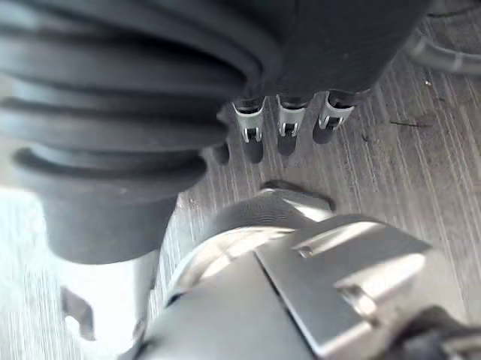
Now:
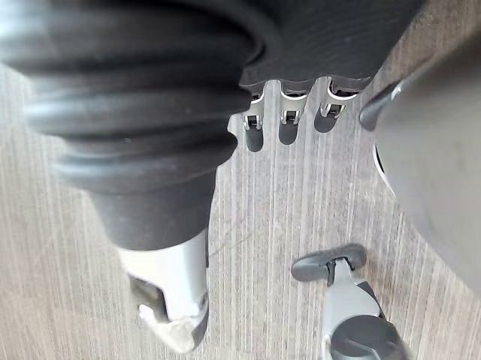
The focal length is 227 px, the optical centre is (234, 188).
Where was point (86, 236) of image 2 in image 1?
out of view
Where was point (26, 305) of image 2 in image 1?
out of view
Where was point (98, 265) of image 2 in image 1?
out of view
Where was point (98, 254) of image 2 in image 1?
out of view
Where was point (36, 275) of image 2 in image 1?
out of view
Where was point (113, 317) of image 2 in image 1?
out of view
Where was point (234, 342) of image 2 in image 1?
out of view
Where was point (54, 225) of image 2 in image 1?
out of view
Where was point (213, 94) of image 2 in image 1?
on the gripper
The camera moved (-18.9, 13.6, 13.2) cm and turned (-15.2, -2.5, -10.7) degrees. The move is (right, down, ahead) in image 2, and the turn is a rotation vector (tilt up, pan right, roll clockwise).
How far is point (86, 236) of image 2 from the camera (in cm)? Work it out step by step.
Same point in image 1: out of view, so can't triangulate
Depth ≈ 79.5 cm
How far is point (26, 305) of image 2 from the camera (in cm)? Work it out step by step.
Same point in image 1: out of view, so can't triangulate
Depth ≈ 94.9 cm
